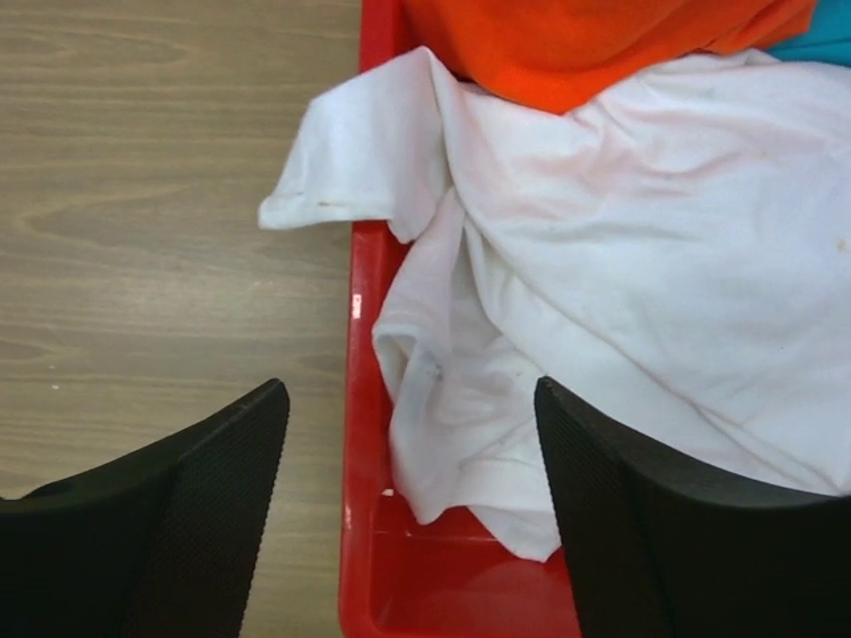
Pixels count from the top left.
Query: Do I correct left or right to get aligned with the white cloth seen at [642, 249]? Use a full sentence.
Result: The white cloth seen at [642, 249] lies to the gripper's right.
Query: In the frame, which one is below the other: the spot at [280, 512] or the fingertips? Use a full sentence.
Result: The spot at [280, 512] appears below the fingertips in the frame.
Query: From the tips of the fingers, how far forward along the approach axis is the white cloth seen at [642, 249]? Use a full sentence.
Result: Depth-wise, along the approach, the white cloth seen at [642, 249] lies in front of the fingers by 8.5 centimeters.
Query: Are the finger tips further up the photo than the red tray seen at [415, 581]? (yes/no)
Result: Yes.
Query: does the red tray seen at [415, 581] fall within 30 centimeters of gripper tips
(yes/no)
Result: Yes
